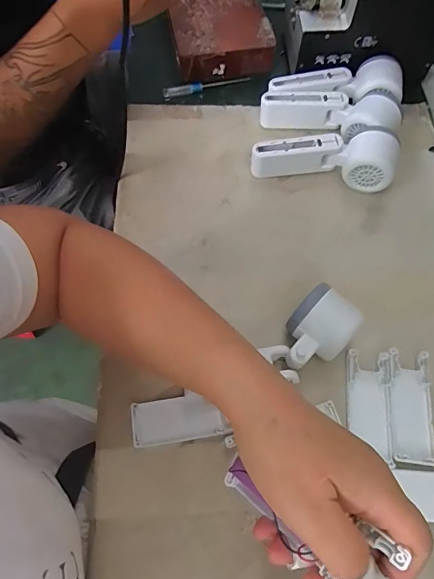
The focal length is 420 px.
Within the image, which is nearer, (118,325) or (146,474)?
(118,325)

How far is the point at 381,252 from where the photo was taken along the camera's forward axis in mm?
465

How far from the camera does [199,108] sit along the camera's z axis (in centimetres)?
54.8

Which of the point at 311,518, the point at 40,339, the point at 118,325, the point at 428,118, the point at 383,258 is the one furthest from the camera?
the point at 40,339

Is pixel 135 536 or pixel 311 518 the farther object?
pixel 135 536

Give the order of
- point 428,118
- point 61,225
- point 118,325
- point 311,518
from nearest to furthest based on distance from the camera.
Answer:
1. point 311,518
2. point 118,325
3. point 61,225
4. point 428,118

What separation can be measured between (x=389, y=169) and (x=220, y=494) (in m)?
0.381

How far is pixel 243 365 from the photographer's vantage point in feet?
0.760

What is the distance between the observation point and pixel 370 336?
420mm

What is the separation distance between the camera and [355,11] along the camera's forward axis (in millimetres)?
482

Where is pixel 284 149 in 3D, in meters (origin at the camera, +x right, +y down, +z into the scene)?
(0.077, -0.159, 0.478)

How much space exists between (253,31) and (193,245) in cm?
31.2

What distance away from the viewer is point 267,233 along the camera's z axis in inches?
18.62

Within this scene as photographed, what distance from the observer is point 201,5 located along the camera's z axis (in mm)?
571

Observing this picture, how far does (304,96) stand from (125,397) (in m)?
0.407

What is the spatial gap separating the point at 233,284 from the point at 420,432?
227mm

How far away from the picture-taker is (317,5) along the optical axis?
50.8 centimetres

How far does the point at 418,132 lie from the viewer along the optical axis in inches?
21.58

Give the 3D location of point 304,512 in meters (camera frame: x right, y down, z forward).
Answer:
(0.040, 0.101, 0.190)

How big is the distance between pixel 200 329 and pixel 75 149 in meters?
0.551

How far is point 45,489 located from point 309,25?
557 millimetres

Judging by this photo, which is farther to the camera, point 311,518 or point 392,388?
point 392,388

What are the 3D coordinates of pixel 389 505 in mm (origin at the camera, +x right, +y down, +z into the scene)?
(81, 101, 197)
